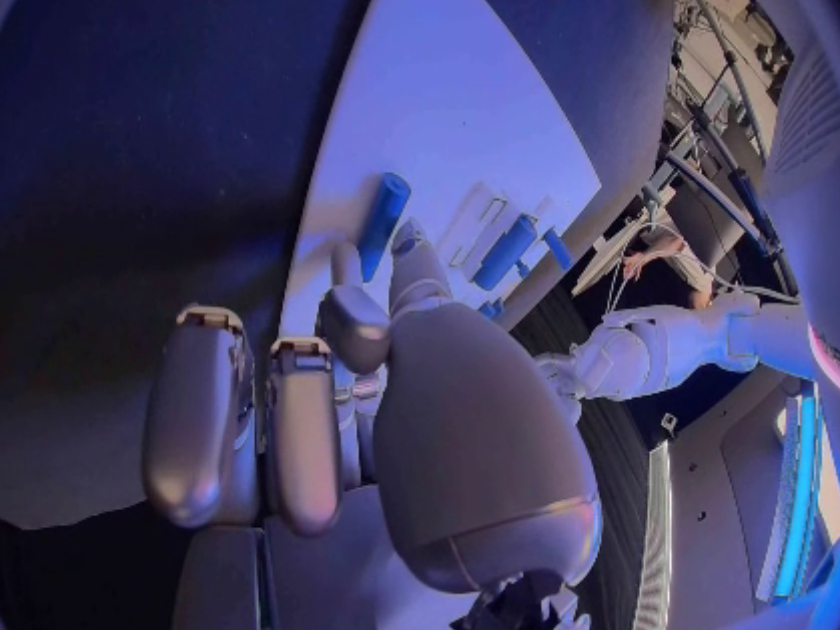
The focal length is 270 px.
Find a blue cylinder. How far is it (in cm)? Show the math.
Location: (520, 235)
Endpoints: (477, 285), (532, 221)
Size in the image = sqrt((532 - 477)^2 + (285 - 221)^2) = 84 px
Real size: about 6.2 cm
Distance = focal length * real size / size in the image = 270 * 6.2 / 84 = 19.9 cm
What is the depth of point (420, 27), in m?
0.074
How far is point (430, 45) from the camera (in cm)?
8.1
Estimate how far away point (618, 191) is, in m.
0.398
